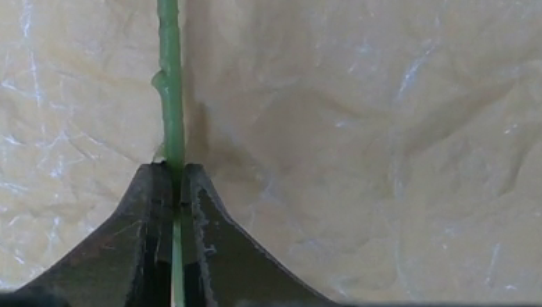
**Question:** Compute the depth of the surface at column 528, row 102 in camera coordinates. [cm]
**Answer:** I'd say 14.6cm.

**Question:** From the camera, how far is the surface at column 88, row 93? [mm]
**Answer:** The surface at column 88, row 93 sits about 150mm away.

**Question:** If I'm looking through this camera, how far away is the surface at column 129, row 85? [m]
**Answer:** 0.149m or so.

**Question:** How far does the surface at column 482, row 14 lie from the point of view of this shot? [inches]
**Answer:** Depth: 5.5in.

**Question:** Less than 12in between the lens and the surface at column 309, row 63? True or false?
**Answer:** True

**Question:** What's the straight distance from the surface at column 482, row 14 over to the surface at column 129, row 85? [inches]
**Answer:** Looks like 3.3in.

